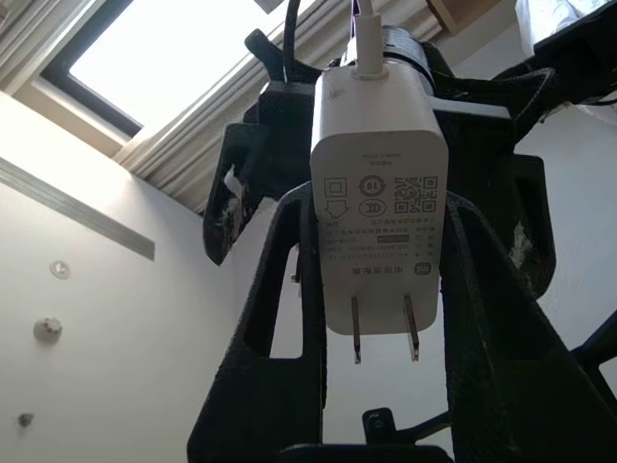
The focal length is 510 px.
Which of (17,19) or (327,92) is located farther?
(17,19)

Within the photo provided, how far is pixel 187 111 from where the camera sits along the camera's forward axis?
8.392ft

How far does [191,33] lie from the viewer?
7.883 ft

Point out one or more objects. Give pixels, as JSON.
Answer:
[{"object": "adapter", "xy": [377, 196]}]

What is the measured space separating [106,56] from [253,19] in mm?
725

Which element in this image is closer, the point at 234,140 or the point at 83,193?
the point at 234,140

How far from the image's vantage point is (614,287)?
170.2cm

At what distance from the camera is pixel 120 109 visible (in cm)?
264.5

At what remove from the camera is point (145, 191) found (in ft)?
8.880

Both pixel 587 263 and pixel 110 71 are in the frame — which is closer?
pixel 587 263

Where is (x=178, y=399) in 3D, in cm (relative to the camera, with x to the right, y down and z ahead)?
(-52.8, 68.8, 211.7)

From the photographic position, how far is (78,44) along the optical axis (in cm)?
238.1

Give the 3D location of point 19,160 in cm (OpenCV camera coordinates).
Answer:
(-119.8, -29.4, 215.4)

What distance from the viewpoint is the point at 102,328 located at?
2014 mm

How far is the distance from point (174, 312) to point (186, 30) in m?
1.316

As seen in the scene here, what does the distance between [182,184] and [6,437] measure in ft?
5.236

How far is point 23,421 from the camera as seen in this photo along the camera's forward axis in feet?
5.245

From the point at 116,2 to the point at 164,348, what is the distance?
153.8 cm
